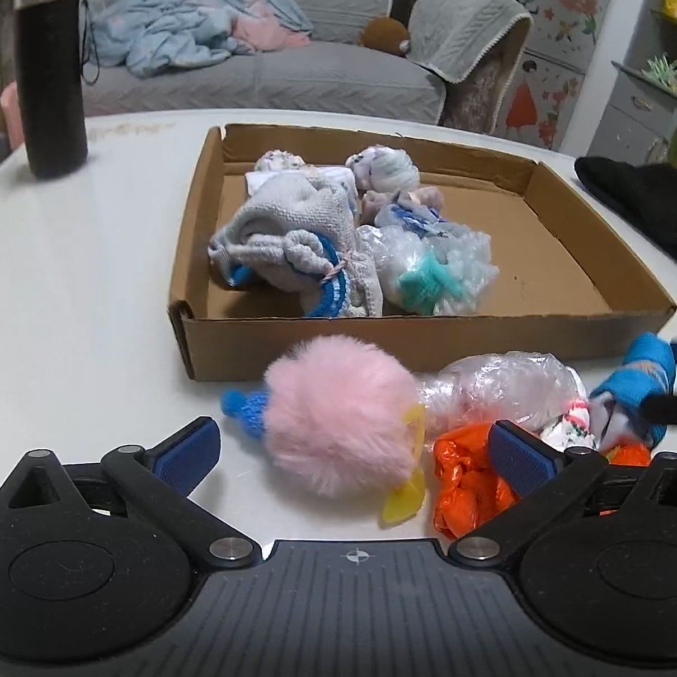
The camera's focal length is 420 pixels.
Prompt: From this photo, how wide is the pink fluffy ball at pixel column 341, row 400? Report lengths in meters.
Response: around 0.048 m

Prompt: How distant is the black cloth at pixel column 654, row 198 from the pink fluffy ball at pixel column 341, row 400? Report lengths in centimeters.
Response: around 53.6 cm

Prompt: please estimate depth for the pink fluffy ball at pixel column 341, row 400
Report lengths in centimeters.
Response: around 14.0 cm

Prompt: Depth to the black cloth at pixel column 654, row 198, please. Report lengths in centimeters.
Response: around 43.2 cm

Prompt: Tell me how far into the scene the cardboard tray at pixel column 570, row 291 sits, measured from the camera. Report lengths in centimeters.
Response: around 30.6 cm

